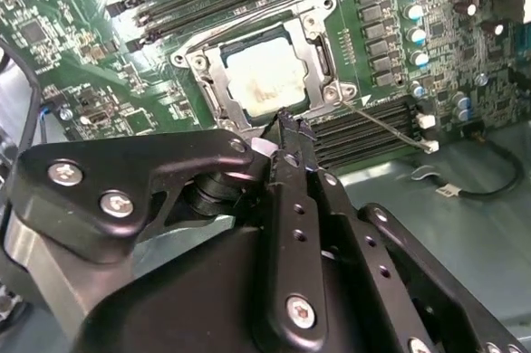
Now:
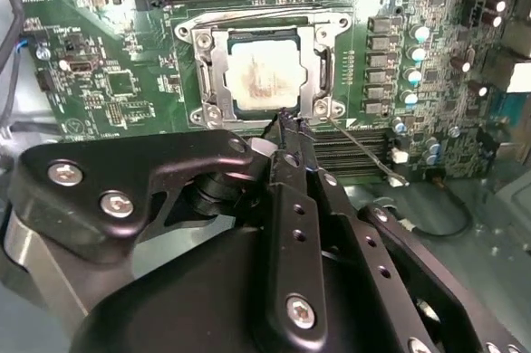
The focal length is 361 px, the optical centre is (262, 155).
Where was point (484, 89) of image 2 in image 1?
[500, 26]
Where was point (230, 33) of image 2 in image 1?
[221, 47]
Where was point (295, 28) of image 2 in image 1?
[282, 24]
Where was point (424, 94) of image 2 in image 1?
[435, 50]
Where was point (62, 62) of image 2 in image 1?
[82, 118]
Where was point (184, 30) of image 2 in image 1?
[179, 57]
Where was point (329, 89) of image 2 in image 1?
[333, 73]
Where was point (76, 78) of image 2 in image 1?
[99, 128]
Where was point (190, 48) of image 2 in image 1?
[190, 72]
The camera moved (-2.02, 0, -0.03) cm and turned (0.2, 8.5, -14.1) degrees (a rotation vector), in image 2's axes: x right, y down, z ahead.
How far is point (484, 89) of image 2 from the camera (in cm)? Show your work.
In image 1: (500, 26)
Lens distortion: small
With the camera's turn undone = (500, 26) rotated by (-0.2, -8.5, 14.1) degrees = (451, 89)
Disparity in x = 451 − 484 = -33 px
Pixels from centre = 451 − 262 = 189 px
Depth = (focal length × move right − pixels from centre × move ahead) ÷ disparity = (361 × (-2.02) − 189 × (-0.03)) ÷ (-33) = (-729.22 − (-5.67)) ÷ (-33) = -723.55 ÷ (-33) = 21.9 cm
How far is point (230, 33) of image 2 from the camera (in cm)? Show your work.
In image 1: (221, 47)
Lens distortion: small
With the camera's turn undone = (221, 47) rotated by (-0.2, -8.5, 14.1) degrees = (194, 32)
Disparity in x = 194 − 230 = -36 px
Pixels from centre = 194 − 262 = -68 px
Depth = (focal length × move right − pixels from centre × move ahead) ÷ disparity = (361 × (-2.02) − (-68) × (-0.03)) ÷ (-36) = (-729.22 − 2.04) ÷ (-36) = -731.26 ÷ (-36) = 20.3 cm
